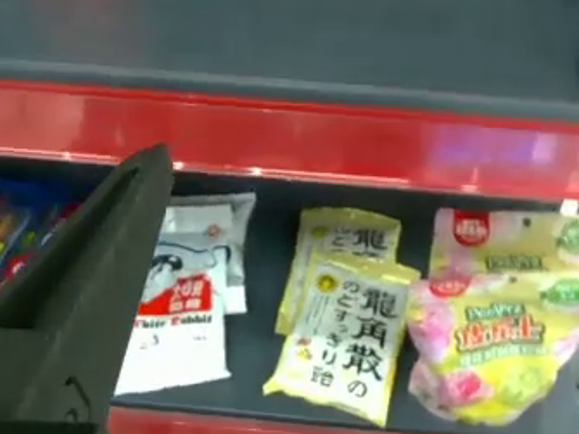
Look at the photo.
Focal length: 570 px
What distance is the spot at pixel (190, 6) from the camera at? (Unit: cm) It's 34.3 cm away.
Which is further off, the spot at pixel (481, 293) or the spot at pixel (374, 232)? the spot at pixel (374, 232)
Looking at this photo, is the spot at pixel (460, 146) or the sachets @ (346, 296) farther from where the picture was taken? Looks like the sachets @ (346, 296).
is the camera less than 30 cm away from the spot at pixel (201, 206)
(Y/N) N.
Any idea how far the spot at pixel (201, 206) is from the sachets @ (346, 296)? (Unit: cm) They're about 21.1 cm apart.
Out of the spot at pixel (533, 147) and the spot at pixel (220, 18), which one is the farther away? The farther one is the spot at pixel (220, 18).
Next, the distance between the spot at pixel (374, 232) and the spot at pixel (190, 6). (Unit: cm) It's about 43.7 cm.
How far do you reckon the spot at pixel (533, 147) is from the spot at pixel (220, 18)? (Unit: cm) Roughly 19.2 cm.
